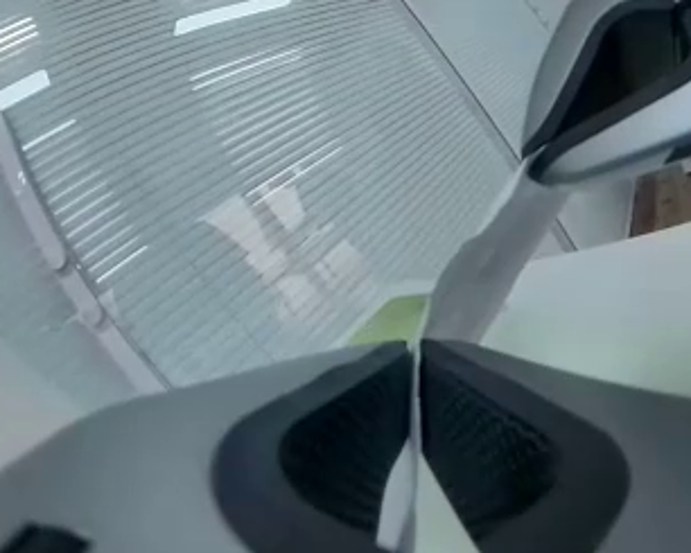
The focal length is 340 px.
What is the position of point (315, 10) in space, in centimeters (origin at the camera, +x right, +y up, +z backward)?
(-9.1, 58.3, -61.7)

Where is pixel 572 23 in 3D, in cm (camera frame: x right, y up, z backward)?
(9.4, 10.2, -9.6)

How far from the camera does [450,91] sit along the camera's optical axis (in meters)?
0.785

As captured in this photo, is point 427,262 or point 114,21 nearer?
point 114,21

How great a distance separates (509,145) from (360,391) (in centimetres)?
98.4

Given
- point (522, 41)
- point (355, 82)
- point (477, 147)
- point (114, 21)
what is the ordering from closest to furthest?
point (114, 21), point (355, 82), point (477, 147), point (522, 41)

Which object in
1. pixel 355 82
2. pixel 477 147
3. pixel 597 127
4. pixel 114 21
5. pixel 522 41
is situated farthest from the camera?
pixel 522 41

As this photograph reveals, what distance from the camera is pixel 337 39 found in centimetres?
64.2

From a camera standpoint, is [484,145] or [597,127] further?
[484,145]

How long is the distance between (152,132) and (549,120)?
57.5 cm

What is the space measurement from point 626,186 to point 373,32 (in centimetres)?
148.3

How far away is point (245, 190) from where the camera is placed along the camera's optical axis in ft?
1.856

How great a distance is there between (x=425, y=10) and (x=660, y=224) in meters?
1.312

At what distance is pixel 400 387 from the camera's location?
10.8 cm

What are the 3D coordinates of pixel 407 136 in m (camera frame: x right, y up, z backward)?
(0.136, 0.312, -0.714)

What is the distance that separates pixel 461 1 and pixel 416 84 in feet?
1.606

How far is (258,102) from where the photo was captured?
1.871ft

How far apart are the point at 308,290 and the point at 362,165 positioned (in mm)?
267

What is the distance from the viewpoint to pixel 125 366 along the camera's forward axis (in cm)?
45.1

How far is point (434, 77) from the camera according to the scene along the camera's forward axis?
0.764 meters

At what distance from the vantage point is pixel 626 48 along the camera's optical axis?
3.61 inches

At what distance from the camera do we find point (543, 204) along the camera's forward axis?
0.128 m

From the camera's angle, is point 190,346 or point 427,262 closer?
point 190,346
